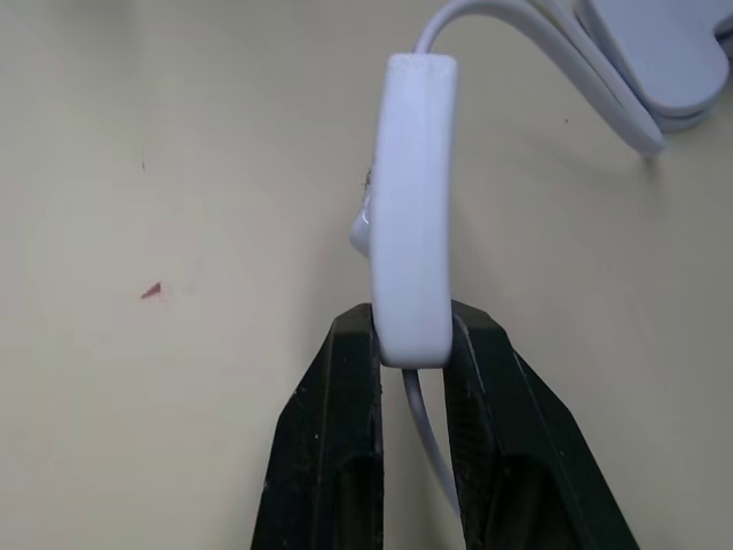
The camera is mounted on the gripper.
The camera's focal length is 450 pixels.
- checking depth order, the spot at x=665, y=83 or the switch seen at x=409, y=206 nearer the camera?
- The switch seen at x=409, y=206
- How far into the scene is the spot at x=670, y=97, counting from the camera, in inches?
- Approx. 6.4in
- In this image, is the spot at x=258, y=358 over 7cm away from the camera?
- Yes
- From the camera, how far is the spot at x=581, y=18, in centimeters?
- Approx. 17.3cm
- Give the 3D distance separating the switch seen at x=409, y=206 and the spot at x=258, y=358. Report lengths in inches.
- Approx. 3.3in
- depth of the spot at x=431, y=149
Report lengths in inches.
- Approx. 3.1in
